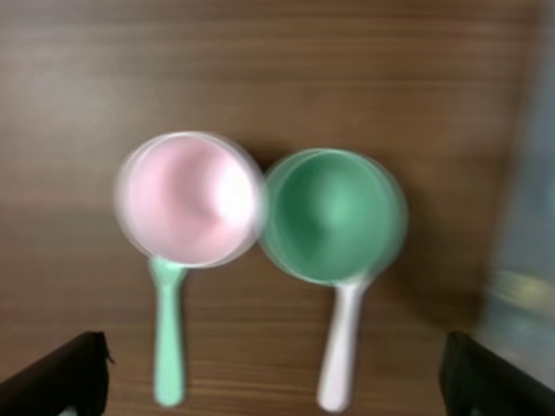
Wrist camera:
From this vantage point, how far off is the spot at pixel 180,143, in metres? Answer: I'd say 0.249 metres.
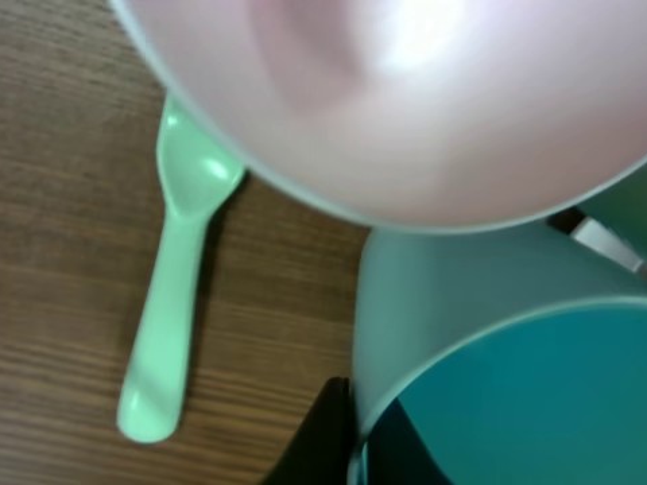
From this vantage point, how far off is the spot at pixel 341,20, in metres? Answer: I'd say 0.117 metres.
